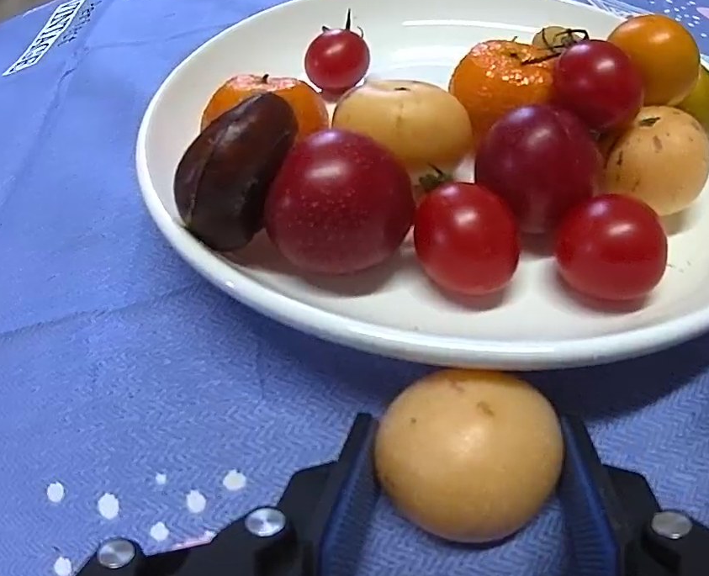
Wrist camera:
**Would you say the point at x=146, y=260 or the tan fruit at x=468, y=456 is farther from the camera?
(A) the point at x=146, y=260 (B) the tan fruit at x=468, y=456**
A

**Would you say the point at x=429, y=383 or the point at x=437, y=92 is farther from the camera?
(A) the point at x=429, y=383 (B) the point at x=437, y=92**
B

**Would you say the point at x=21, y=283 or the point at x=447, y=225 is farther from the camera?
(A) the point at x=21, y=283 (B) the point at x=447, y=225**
A

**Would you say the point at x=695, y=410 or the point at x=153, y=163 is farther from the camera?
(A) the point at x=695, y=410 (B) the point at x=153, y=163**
B

